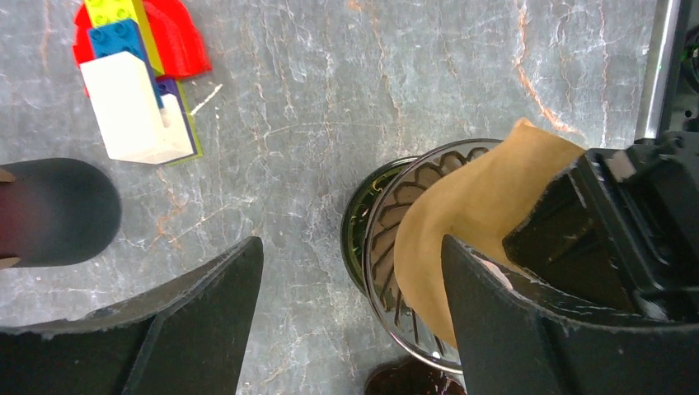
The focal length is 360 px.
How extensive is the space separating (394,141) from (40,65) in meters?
0.309

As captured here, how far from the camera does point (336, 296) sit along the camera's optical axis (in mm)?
314

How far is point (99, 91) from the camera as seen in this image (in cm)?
22.7

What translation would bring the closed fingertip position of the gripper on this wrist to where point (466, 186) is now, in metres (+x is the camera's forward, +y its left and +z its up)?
(0.009, -0.052, 0.024)

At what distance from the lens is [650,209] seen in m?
0.114

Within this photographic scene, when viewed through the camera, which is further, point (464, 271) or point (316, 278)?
point (316, 278)

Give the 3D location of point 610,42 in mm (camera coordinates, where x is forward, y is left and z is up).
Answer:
(313, -226, 139)

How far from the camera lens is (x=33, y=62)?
0.301m

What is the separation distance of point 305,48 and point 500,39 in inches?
6.72

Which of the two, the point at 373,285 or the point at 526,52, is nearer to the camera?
the point at 373,285

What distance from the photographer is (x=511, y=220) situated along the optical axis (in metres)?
0.169

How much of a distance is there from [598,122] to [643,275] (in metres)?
0.263

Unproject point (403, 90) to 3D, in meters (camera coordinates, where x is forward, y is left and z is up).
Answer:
(0.310, -0.042, 0.094)

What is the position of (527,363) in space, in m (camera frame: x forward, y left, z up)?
(0.074, -0.036, -0.035)

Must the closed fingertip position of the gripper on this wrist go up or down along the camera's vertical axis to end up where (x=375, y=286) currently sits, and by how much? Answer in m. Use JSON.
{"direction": "down", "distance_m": 0.023}

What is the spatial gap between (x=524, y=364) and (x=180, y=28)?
1.041ft

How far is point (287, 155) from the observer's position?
309 mm

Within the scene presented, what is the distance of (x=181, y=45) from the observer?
0.281 meters

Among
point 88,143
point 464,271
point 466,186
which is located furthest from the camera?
point 88,143

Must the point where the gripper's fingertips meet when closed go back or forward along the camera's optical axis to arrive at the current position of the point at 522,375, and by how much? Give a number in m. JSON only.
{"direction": "back", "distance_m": 0.072}

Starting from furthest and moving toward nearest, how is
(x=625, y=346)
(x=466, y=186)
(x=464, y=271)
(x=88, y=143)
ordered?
(x=88, y=143), (x=466, y=186), (x=464, y=271), (x=625, y=346)

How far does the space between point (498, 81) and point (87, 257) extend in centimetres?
38.5

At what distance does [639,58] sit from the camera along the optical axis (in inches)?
12.34

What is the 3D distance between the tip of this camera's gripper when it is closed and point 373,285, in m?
0.030

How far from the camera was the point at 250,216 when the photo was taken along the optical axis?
31.0cm

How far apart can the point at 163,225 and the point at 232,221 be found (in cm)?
6.0
